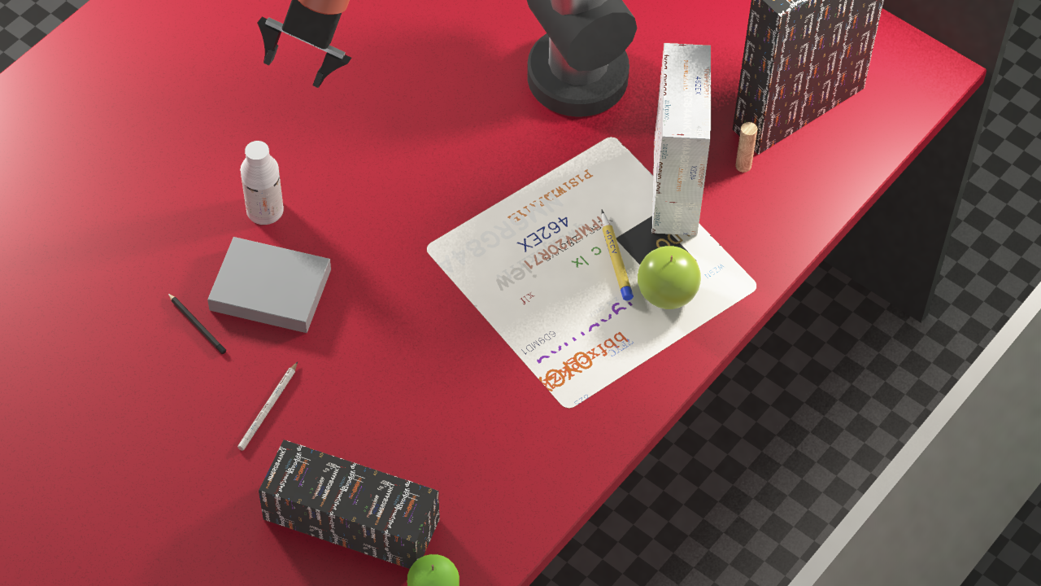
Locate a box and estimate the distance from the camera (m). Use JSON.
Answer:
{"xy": [349, 505], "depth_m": 2.683}

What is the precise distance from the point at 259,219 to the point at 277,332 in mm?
171

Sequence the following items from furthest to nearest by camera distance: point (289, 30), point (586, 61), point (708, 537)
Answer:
point (708, 537), point (586, 61), point (289, 30)

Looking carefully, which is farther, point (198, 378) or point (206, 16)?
point (206, 16)

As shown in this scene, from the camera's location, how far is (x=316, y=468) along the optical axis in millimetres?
2710

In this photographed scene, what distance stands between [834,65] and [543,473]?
2.254 ft

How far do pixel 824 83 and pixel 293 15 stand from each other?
2.403 feet

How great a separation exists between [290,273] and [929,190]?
3.424 ft

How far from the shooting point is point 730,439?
11.646 feet

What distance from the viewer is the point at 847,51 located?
3022mm

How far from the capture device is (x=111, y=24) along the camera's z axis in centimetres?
318.2

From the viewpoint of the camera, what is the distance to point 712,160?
306.3cm

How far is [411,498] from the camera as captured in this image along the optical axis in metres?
2.689

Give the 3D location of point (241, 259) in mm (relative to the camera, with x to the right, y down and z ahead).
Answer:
(-357, -43, 2932)

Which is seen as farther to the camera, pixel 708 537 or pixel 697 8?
pixel 708 537

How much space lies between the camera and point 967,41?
123.82 inches

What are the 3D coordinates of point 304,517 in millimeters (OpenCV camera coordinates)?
(-255, 264, 2706)

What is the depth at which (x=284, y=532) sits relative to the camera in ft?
9.000
